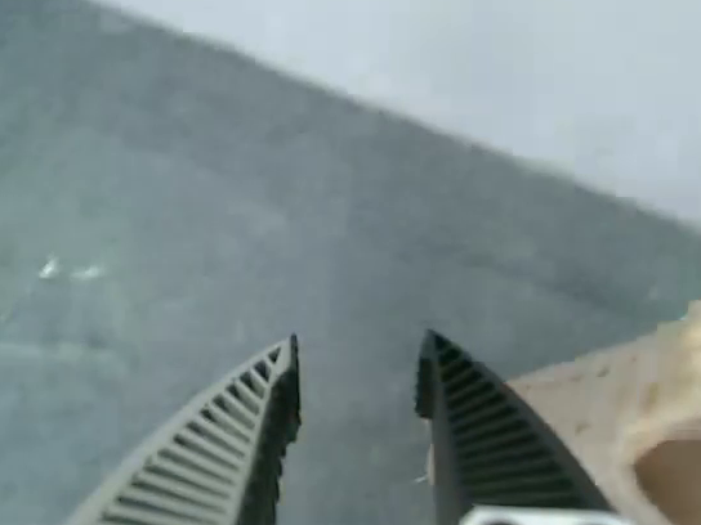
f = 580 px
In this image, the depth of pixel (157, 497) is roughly 8.4 cm.
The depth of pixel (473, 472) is 9.0 cm.
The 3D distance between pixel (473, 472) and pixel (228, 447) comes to 3.8 cm.
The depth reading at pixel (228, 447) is 9.5 cm.
